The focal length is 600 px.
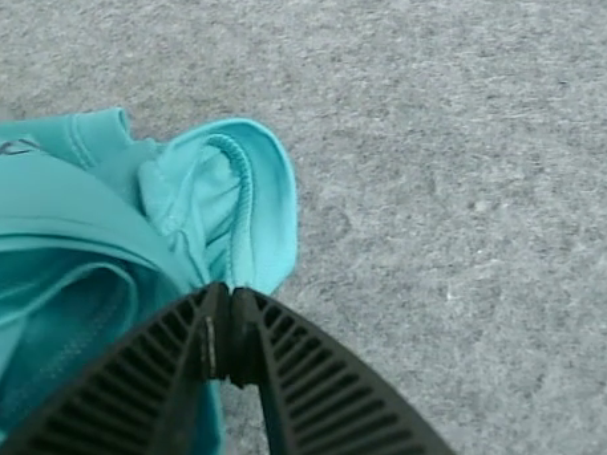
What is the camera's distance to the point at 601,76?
0.237 metres

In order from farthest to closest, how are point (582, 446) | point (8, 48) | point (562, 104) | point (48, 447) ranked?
point (8, 48), point (562, 104), point (582, 446), point (48, 447)

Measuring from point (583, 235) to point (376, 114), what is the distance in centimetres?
9.0

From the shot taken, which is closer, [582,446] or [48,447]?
[48,447]

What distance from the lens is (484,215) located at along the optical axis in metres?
0.215

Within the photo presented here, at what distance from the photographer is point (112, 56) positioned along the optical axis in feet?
0.908

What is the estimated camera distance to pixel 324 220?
223 mm

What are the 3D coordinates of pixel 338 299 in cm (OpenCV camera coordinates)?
(1.2, 2.5, 20.8)

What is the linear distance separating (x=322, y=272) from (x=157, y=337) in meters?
0.111

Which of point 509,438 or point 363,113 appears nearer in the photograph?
point 509,438

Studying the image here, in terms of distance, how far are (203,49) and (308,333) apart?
0.196 meters

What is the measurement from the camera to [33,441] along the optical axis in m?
0.082

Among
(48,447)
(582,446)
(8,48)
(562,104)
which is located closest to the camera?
(48,447)

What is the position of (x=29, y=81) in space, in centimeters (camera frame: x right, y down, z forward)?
(-12.7, -6.8, 27.6)

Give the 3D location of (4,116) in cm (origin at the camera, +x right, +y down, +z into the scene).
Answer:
(-13.4, -5.0, 26.8)

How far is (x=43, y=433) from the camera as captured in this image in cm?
8.3

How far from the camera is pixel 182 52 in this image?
0.894 ft

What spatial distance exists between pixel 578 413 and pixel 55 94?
9.57 inches

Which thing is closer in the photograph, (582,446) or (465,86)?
(582,446)

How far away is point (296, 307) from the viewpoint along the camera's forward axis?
8.21 inches

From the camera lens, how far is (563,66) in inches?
9.51

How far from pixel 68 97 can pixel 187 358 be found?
0.203 meters

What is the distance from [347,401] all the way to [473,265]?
0.124 m
